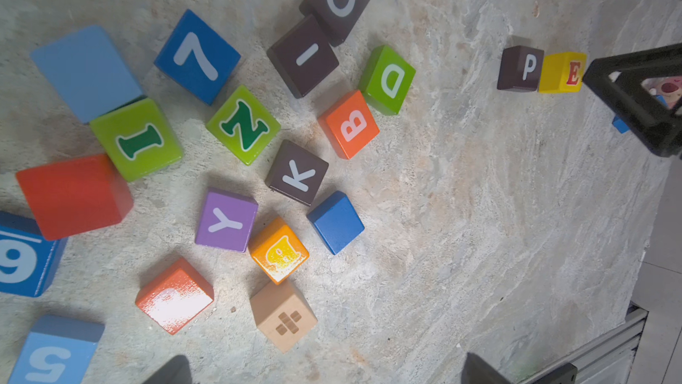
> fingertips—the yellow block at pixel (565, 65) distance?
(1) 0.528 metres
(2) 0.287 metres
2
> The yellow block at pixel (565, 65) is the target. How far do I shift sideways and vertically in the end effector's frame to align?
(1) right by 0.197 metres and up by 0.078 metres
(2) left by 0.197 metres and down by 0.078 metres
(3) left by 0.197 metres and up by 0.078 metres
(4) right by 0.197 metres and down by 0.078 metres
1
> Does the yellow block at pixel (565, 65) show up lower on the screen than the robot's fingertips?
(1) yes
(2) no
2
